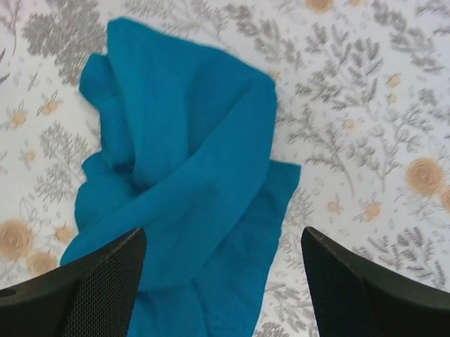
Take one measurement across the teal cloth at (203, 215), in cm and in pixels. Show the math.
Real span ≈ 19.7 cm
Edge pixels: (86, 181), (278, 238)
Apparent span = √((278 − 86)² + (238 − 181)²) = 200 px
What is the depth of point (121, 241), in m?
0.122
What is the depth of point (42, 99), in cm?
34.3
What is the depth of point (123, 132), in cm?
30.7
